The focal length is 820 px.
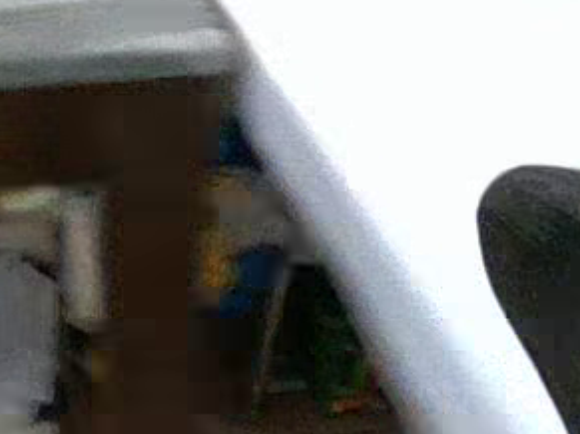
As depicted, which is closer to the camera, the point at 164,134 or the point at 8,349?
the point at 164,134

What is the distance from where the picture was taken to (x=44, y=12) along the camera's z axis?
16.15 inches

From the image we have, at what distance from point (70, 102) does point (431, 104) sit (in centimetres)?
17.7

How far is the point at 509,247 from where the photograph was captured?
0.337 ft

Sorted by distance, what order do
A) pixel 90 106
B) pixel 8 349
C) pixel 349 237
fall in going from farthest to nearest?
pixel 8 349, pixel 90 106, pixel 349 237

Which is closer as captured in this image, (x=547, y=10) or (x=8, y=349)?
(x=547, y=10)

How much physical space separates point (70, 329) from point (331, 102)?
711mm

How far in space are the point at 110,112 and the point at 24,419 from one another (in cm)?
56.6

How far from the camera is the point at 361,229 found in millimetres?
306

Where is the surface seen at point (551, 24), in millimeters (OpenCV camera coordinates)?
(143, -107, 456)

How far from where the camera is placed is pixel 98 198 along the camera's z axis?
44.7cm

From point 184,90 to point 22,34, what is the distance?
0.285 ft

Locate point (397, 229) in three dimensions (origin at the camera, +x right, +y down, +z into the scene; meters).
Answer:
(0.036, 0.004, 0.290)

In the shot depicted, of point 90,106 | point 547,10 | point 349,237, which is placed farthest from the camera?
point 547,10

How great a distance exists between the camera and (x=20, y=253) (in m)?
0.979

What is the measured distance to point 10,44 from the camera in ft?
1.225

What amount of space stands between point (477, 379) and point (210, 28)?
0.240m

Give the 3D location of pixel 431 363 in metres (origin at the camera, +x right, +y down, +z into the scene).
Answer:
(0.042, 0.044, 0.261)

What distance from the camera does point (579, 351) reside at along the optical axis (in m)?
0.089

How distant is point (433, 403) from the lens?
0.854 feet

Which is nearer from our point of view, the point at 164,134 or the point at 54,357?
the point at 164,134

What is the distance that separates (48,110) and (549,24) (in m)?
0.277

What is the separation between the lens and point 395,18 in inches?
17.50
